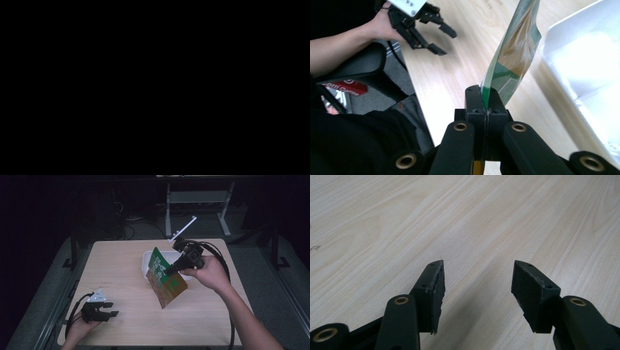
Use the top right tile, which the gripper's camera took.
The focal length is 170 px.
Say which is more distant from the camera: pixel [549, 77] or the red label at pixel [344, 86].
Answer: the red label at pixel [344, 86]
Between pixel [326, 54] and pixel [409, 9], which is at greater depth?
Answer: pixel [326, 54]
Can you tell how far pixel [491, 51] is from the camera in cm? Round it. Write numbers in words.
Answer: thirty-nine centimetres
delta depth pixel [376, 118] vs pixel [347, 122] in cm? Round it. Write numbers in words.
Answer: nine centimetres
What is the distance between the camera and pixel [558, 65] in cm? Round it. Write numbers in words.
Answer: thirty-four centimetres
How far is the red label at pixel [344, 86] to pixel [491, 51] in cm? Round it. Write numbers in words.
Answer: one hundred eighteen centimetres
